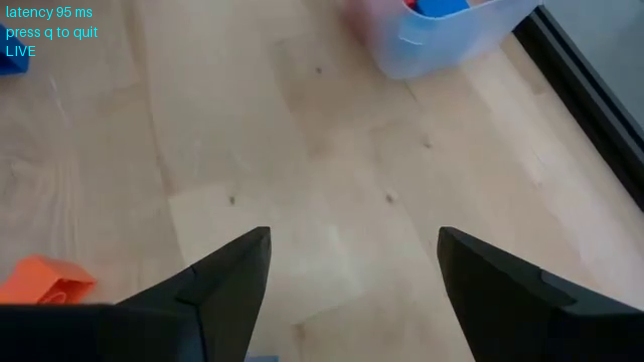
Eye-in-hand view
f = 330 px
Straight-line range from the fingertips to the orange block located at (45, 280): 6.0 in.
